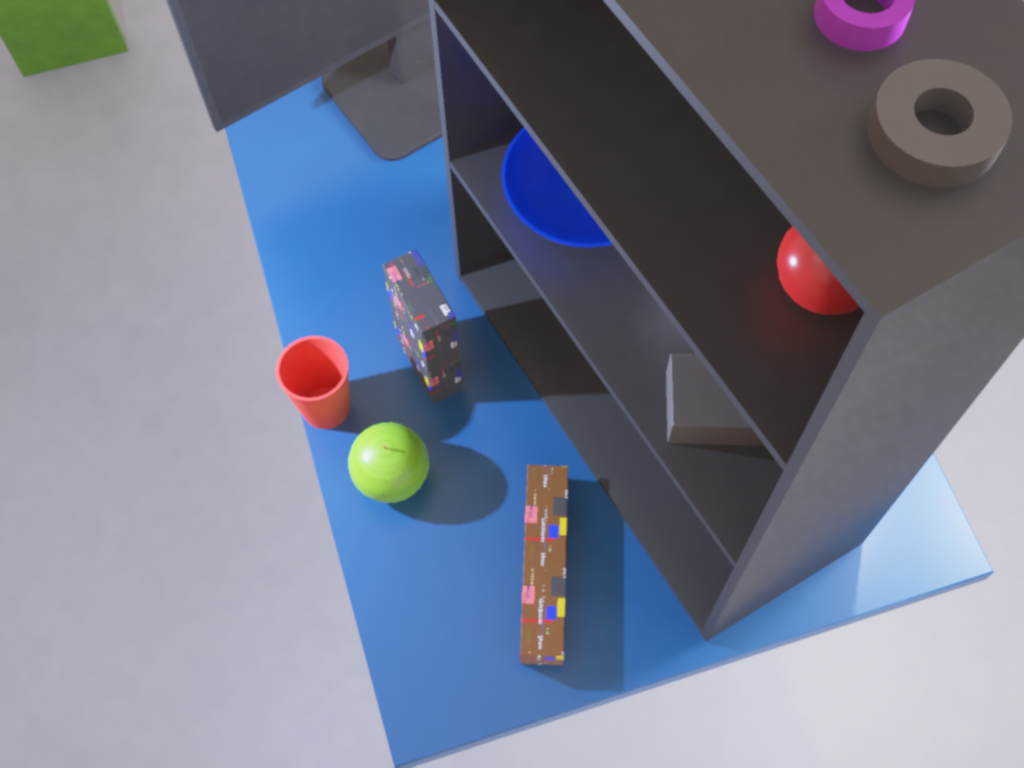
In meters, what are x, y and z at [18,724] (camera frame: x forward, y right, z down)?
(2.111, -0.856, 0.591)

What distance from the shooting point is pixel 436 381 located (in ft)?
4.28

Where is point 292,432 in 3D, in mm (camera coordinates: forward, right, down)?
(2345, -423, 93)

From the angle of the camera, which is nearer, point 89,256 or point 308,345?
point 308,345

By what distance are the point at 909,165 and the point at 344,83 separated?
3.337ft

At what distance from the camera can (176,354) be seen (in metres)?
2.42

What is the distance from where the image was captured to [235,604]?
219.9cm

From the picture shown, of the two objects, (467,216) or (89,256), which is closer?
(467,216)

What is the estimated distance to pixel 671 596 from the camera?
1253 millimetres

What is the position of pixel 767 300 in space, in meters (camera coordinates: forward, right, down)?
(0.882, 0.185, -0.060)

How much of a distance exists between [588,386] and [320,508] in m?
1.05

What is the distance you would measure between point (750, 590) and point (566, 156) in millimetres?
443

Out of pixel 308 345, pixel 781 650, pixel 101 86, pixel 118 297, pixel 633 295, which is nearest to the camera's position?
pixel 633 295

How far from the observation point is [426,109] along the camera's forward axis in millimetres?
1516

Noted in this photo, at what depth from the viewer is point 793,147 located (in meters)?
0.67

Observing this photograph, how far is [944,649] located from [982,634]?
0.08 meters

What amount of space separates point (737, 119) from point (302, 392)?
2.509 ft

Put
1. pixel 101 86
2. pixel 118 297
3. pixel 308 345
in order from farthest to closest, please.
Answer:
pixel 101 86 > pixel 118 297 > pixel 308 345

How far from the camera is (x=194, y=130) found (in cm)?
266.1

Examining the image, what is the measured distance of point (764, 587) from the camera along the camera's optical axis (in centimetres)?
115.0

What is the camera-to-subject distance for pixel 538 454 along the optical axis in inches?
52.11

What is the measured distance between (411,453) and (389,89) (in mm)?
526
